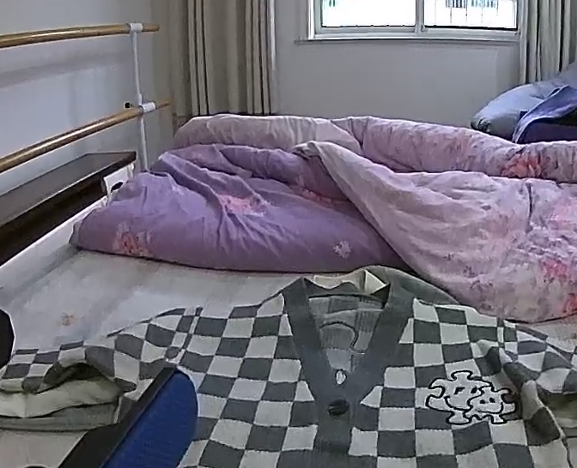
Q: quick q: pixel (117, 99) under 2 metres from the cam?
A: No.
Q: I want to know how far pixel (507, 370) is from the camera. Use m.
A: It's about 0.653 metres away.
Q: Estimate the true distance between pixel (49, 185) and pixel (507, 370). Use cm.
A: Roughly 226.3 centimetres.
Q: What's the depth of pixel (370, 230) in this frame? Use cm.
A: About 109.5 centimetres.
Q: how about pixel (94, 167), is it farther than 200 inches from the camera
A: No.
